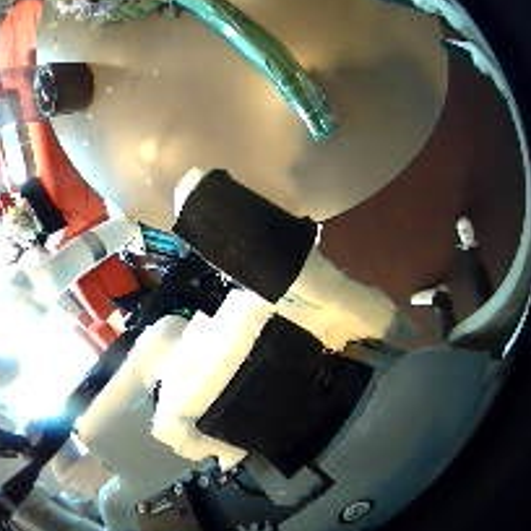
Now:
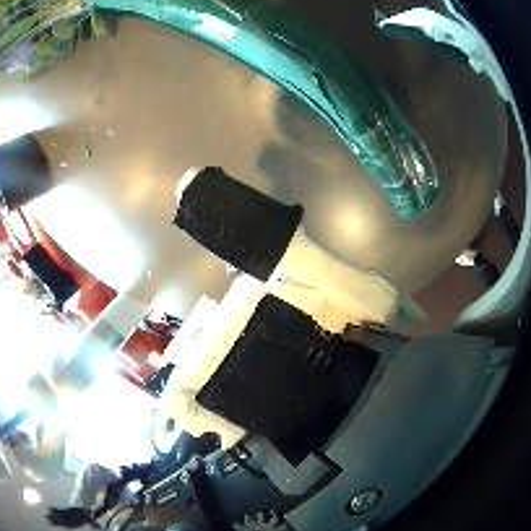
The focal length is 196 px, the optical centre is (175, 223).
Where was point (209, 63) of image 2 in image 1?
[221, 48]
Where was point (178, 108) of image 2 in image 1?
[199, 66]
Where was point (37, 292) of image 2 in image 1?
[24, 225]
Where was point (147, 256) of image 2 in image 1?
[150, 165]
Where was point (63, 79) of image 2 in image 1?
[129, 33]
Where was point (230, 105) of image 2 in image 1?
[226, 70]
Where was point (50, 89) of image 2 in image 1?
[115, 37]
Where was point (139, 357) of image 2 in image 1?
[103, 312]
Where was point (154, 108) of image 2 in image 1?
[186, 64]
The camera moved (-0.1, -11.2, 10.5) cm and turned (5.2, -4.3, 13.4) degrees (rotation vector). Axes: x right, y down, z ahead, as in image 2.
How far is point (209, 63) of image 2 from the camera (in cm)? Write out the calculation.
Same point in image 1: (221, 48)
Lens distortion: too large to triangulate
Depth by eye ≈ 11.1 cm
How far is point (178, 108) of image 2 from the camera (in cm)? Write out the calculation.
Same point in image 1: (199, 66)
Lens distortion: too large to triangulate
Depth by eye ≈ 14.1 cm
